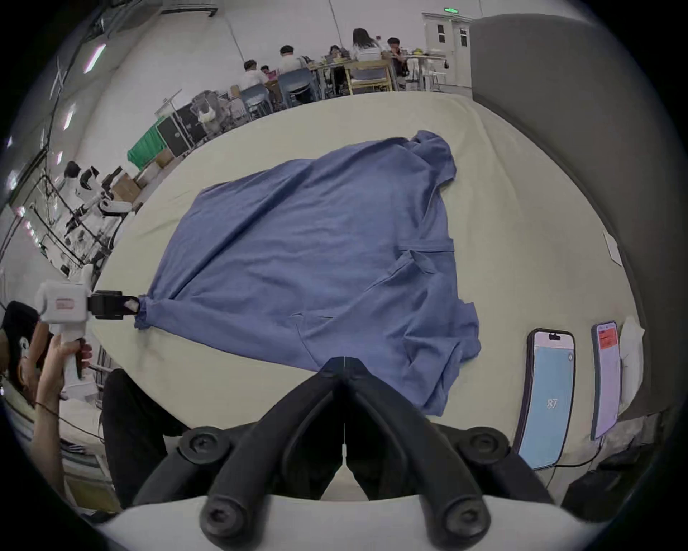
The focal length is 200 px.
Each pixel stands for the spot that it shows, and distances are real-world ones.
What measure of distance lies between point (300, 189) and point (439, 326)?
13.33 inches

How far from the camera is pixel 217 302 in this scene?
26.9 cm

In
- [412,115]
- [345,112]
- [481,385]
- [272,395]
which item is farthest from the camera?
[345,112]

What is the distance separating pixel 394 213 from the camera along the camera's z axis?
29.2 centimetres

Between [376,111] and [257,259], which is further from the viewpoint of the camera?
[376,111]

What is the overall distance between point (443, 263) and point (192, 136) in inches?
241.17

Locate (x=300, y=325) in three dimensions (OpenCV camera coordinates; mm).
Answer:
(-50, 58, 229)

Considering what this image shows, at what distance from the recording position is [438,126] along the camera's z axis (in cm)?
46.0

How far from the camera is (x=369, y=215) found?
0.983 feet

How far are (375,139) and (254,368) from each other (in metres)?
0.56

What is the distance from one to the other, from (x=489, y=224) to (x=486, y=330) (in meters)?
0.17

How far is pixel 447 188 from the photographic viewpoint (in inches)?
12.10

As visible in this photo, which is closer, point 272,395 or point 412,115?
point 272,395

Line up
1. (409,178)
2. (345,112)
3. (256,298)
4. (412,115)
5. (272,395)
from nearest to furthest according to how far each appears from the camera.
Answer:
(272,395)
(256,298)
(409,178)
(412,115)
(345,112)

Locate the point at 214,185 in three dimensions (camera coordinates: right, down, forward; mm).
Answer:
(-399, -279, 510)

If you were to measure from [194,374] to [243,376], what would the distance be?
3.70 inches

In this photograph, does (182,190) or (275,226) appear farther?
(182,190)

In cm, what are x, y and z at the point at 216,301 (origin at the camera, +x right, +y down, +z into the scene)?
(-19.1, 3.9, 26.9)

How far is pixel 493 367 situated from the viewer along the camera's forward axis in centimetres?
16.2

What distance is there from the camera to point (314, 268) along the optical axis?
267 millimetres

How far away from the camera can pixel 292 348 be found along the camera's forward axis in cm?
21.6

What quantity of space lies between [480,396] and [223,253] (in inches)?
16.71

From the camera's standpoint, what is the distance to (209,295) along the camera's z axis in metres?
0.28
